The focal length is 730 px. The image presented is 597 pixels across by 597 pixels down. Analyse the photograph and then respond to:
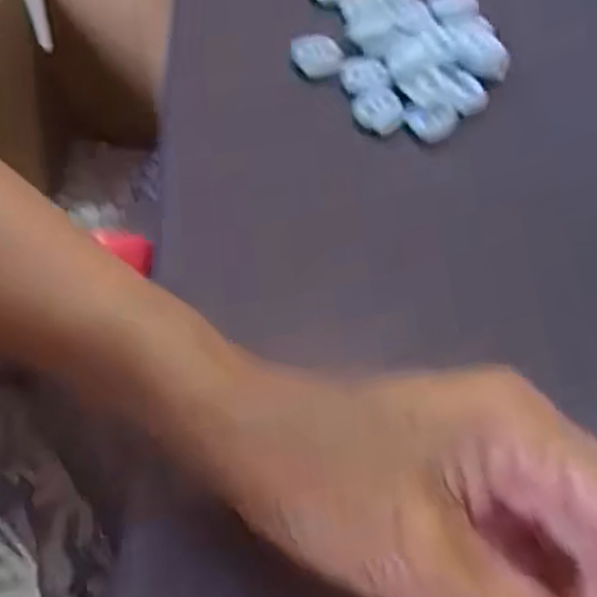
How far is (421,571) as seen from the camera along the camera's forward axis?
188mm

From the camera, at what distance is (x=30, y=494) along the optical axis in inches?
11.85

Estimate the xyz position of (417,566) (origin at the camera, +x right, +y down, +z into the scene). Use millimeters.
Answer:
(29, 65, 188)

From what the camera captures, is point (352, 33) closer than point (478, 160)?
Yes

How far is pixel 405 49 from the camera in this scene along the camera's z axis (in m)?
0.337

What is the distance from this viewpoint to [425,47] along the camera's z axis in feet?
1.098

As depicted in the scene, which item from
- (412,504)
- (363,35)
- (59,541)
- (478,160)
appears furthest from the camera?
(478,160)

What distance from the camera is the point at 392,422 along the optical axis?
0.196 meters

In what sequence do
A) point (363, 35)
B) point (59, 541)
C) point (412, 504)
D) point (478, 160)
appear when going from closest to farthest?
point (412, 504) → point (59, 541) → point (363, 35) → point (478, 160)

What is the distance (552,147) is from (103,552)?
1.499 feet

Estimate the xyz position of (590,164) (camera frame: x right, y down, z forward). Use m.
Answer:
(0.234, -0.109, 0.595)

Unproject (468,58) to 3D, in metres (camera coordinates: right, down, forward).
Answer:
(0.079, -0.112, 0.335)

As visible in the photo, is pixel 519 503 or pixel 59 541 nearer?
pixel 519 503

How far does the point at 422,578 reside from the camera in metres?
0.189

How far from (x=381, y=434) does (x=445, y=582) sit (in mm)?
38

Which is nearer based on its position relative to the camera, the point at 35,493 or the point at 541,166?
the point at 35,493

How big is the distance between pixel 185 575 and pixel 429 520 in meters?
0.102

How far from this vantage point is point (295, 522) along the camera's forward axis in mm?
197

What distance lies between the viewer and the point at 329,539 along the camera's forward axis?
19.4cm

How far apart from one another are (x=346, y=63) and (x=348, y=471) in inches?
8.39

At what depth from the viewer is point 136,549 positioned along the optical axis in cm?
25.5

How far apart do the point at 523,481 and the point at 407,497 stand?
0.101ft

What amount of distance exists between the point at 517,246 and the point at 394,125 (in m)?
0.342
